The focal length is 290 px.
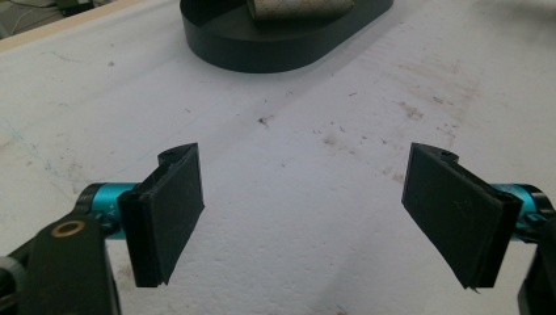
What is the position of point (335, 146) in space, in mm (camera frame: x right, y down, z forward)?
(40, -8, 199)

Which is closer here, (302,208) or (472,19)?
(302,208)

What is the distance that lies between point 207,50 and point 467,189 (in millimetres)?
232

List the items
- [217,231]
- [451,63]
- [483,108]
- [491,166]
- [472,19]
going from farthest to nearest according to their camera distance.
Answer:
1. [472,19]
2. [451,63]
3. [483,108]
4. [491,166]
5. [217,231]

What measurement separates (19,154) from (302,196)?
0.614 ft

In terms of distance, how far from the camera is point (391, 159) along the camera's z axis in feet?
0.63

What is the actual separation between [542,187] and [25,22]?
7.306 ft

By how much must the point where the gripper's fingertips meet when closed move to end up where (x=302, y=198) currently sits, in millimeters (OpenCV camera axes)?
(5, 17, 56)

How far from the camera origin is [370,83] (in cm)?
25.0

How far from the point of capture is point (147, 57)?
0.27m

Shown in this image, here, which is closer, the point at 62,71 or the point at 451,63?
the point at 62,71

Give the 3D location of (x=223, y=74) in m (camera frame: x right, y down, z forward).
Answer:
(-0.048, -0.074, 0.251)

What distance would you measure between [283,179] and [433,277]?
95 millimetres

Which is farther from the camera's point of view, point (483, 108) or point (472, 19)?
point (472, 19)

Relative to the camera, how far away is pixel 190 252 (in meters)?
0.15

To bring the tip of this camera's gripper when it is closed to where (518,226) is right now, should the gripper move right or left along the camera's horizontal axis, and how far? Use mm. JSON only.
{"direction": "right", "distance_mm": 53}

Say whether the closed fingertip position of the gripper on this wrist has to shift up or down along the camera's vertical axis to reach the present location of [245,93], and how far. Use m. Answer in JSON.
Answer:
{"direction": "up", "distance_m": 0.060}

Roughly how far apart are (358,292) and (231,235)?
70 mm

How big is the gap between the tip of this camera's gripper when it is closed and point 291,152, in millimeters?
81

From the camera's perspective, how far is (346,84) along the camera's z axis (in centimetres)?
24.8

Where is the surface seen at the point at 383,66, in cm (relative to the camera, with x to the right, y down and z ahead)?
(10.0, -8.7, 26.9)

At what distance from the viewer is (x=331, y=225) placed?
0.523 feet

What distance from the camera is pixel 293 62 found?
251 millimetres

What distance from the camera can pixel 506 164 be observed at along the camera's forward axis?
7.57 inches

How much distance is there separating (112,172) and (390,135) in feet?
0.62

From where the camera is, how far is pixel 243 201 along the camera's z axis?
0.550 feet

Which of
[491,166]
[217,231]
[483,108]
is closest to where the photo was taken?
[217,231]
